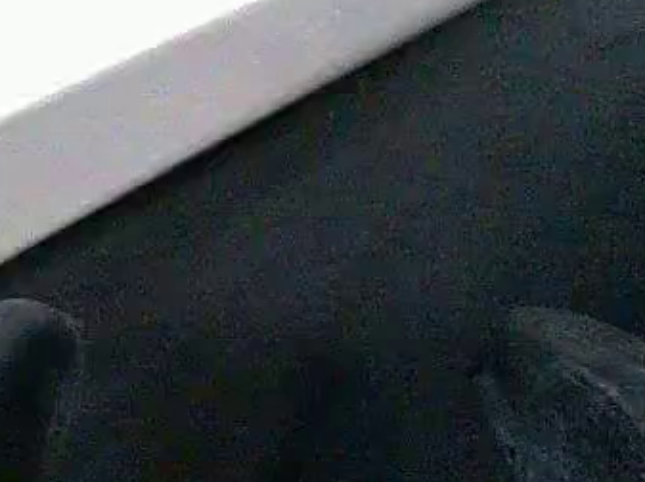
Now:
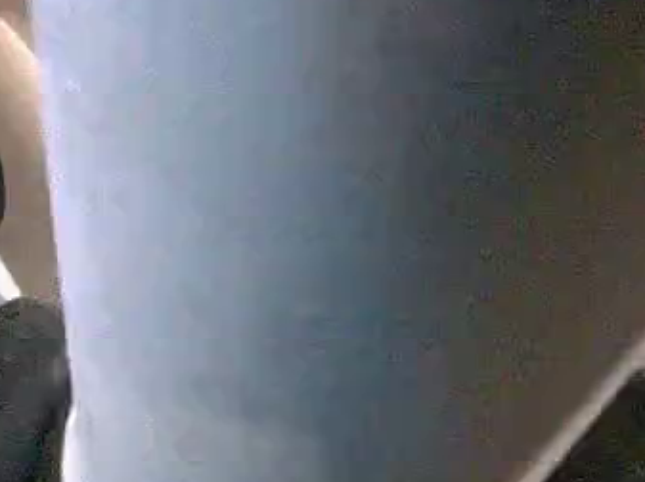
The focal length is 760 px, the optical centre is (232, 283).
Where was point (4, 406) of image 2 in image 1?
on the gripper
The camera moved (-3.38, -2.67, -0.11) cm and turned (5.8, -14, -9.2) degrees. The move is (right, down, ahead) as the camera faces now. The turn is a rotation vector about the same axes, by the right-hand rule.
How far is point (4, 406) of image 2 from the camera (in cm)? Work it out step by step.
In image 1: it moves with the camera, so can't triangulate
Estimated depth ≈ 8.4 cm
